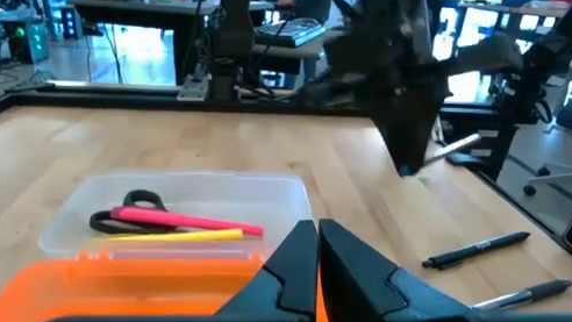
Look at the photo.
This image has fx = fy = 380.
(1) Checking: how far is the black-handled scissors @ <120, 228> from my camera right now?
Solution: 34.1 centimeters
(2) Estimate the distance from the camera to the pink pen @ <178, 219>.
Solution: 34.8 centimeters
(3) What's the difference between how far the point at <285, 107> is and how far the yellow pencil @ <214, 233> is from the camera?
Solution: 38.1 centimeters
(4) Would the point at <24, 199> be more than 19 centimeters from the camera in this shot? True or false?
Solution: True
